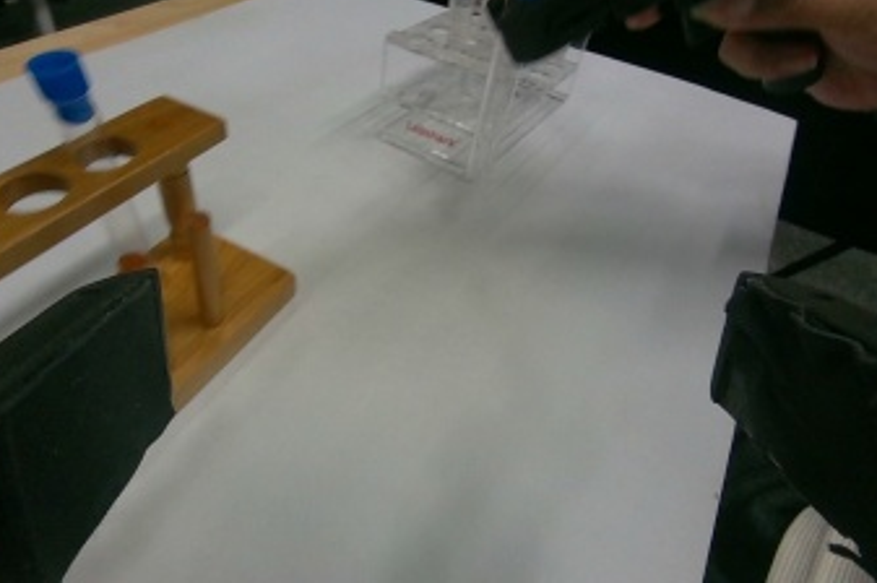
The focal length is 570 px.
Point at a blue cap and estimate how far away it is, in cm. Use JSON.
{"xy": [55, 68], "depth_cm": 17.4}
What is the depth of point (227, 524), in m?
0.198
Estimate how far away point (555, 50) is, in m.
0.229
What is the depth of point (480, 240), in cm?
32.4
